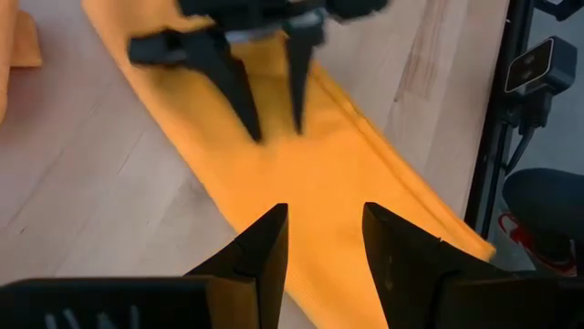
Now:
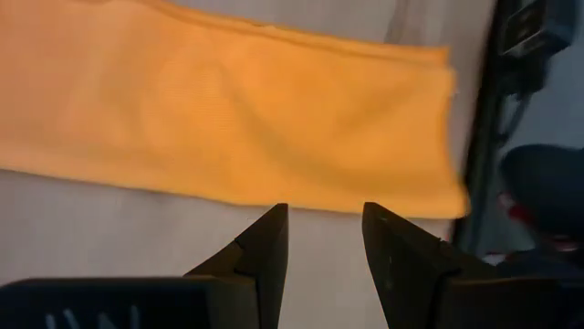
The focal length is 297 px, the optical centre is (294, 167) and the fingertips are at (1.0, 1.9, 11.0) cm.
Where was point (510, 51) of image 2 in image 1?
[516, 89]
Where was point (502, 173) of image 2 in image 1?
[503, 195]
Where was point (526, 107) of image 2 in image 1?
[529, 140]
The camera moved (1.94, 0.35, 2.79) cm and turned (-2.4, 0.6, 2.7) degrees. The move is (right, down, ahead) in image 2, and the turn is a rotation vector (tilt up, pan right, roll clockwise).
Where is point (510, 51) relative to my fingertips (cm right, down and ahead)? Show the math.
In image 1: (516, 89)
Lens distortion: small
Corrected for the turn = (516, 89) rotated by (2.4, -0.6, -2.7) degrees = (510, 66)
Shift in y = 66 - 51 = 15 px
Pixels from centre = 66 - 167 = -101 px
Depth = (focal length × move down - pixels from centre × move ahead) / shift = (297 × 0.35 - (-101) × 2.79) / 15 = (103.95 - (-281.79)) / 15 = 385.74 / 15 = 25.7 cm
Right of the camera ≈ 19.0 cm
Down from the camera ≈ -10.2 cm
From the fingertips = (right, down, depth) - fingertips = (19.0, -10.2, 25.7) - (1.0, 1.9, 11.0) = (18.0, -12.1, 14.7) cm
If I closed now, would that point be between the fingertips? no
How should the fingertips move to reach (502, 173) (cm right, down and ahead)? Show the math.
In image 1: (503, 195)
Lens distortion: small
Corrected for the turn = (503, 195) rotated by (2.4, -0.6, -2.7) degrees = (499, 173)
Shift in x = 499 - 502 = -3 px, too small to triangulate
Depth ≈ 24.5 cm
Right of the camera ≈ 17.4 cm
Down from the camera ≈ 0.4 cm
From the fingertips = (right, down, depth) - fingertips = (17.4, 0.4, 24.5) - (1.0, 1.9, 11.0) = (16.4, -1.5, 13.5) cm
If I closed now, would that point be between the fingertips? no
